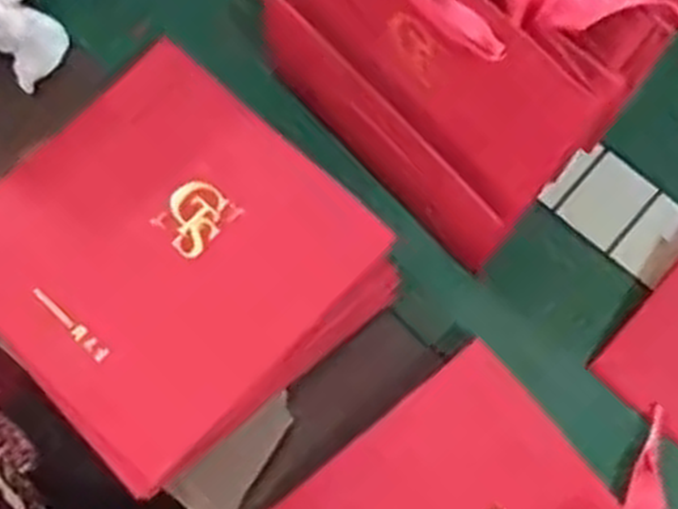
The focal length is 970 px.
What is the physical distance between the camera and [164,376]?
386 mm

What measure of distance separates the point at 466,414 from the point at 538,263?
77 mm

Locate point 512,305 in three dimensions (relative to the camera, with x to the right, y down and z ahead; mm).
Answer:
(77, 23, 426)

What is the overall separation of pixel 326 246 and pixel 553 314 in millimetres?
107

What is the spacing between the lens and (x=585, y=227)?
17.03 inches

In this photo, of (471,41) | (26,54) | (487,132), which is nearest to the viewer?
(471,41)

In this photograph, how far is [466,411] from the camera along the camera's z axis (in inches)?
15.74

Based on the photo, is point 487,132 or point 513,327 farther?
point 513,327

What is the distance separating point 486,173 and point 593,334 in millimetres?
95

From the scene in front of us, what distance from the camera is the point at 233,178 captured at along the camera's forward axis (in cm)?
41.2

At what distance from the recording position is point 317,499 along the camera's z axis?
40.1 cm

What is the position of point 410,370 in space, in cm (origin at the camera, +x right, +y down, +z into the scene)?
(3.1, 5.1, 42.4)

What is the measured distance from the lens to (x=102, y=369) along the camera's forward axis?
388mm

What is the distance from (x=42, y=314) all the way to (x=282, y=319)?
9.6cm

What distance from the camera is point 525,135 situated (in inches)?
14.74

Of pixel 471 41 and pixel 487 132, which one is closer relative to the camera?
pixel 471 41

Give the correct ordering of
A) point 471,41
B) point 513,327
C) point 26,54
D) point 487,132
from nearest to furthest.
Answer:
point 471,41 → point 487,132 → point 513,327 → point 26,54

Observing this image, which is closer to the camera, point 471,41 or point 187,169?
point 471,41

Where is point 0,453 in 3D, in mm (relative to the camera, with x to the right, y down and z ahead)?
(-164, 96, 474)

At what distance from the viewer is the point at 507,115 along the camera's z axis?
0.37 m

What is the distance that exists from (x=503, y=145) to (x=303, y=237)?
0.296 feet

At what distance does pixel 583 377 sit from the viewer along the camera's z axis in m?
0.41

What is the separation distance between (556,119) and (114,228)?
0.609ft
